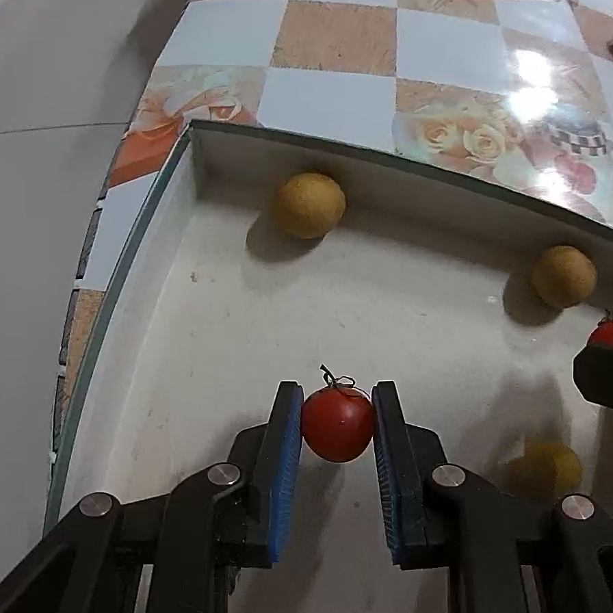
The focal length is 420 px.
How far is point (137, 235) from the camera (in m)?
0.134
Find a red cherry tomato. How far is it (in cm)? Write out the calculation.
Pixel: (338, 426)
Edges: (320, 457), (355, 382)
Size in pixels = √((355 − 320)² + (457 − 382)²) = 83 px
True size ≈ 2.4 cm
Depth = focal length × true size / size in pixels = 420 × 2.4 / 83 = 12.1 cm
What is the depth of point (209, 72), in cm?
19.6
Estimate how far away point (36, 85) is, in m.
0.890
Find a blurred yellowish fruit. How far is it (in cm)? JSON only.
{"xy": [546, 469], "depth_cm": 12.4}
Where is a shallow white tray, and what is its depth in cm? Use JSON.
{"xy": [403, 165], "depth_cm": 14.6}
